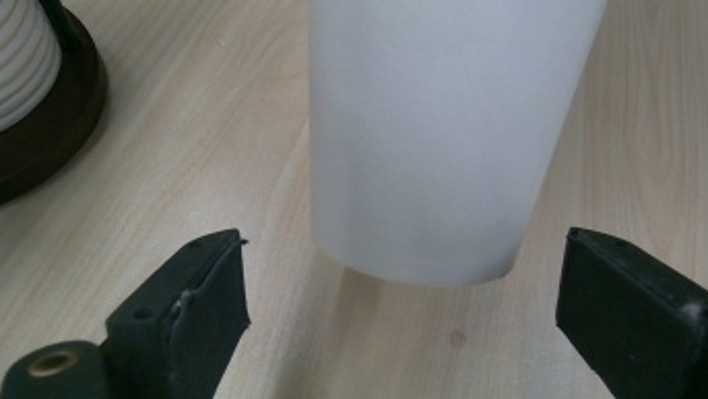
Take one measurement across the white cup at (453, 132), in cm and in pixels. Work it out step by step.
Real size ≈ 5.3 cm
Edges: (312, 132), (558, 132)
Size in pixels = 558 − 312 = 246 px
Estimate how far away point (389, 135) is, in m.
0.089
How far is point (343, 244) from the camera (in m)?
0.106
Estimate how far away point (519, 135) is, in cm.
8.9
